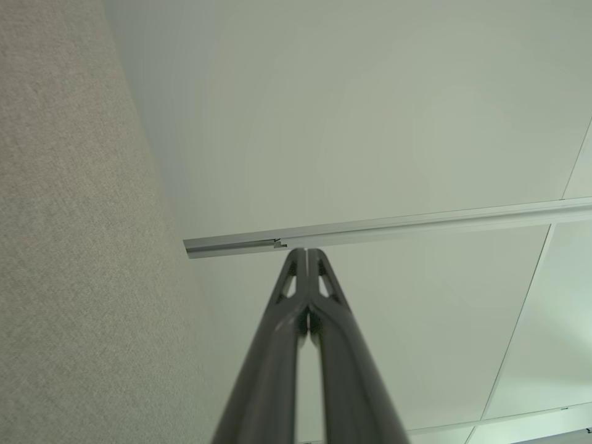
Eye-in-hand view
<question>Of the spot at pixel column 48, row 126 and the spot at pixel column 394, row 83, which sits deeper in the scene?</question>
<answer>the spot at pixel column 394, row 83</answer>
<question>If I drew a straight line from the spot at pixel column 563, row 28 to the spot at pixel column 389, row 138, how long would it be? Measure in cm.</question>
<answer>32.7cm</answer>
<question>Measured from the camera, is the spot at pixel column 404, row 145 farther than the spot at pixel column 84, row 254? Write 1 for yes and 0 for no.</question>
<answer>1</answer>
